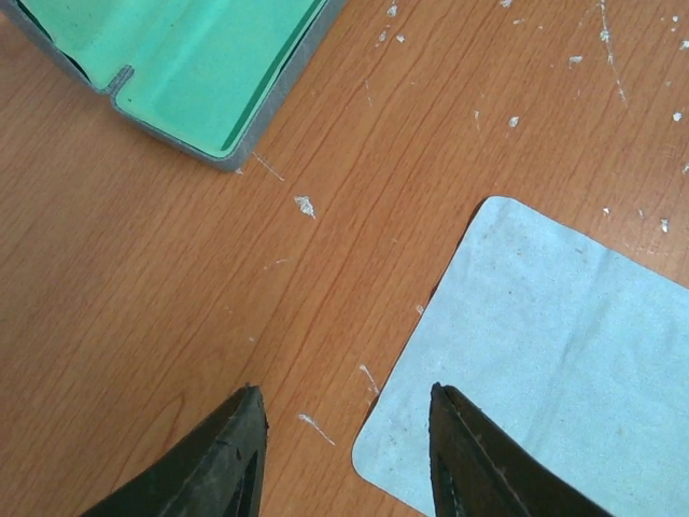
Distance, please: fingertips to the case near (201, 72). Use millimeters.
185 millimeters
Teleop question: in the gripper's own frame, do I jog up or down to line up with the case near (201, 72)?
up
